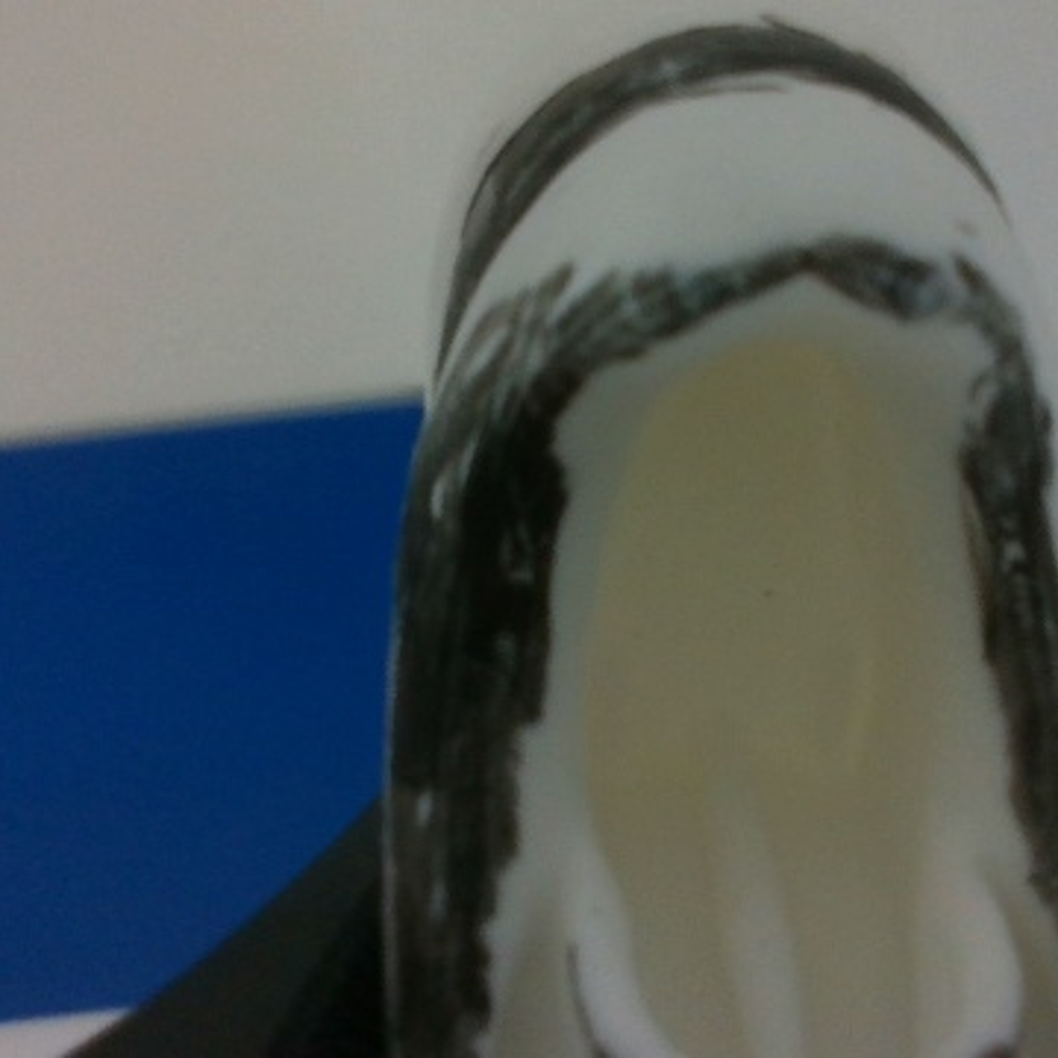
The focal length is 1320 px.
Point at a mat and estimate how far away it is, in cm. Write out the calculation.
Location: (39, 721)
Endpoints: (36, 447), (95, 1005)
Size in the image = sqrt((95 - 36)^2 + (1005 - 447)^2) = 561 px
Actual size: about 9.3 cm
Depth = focal length * actual size / size in the image = 1320 * 9.3 / 561 = 21.9 cm
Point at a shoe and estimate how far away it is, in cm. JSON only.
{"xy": [762, 559], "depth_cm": 7.8}
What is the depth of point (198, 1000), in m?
0.080
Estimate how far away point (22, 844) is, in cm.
21.9
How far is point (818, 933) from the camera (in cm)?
7.3
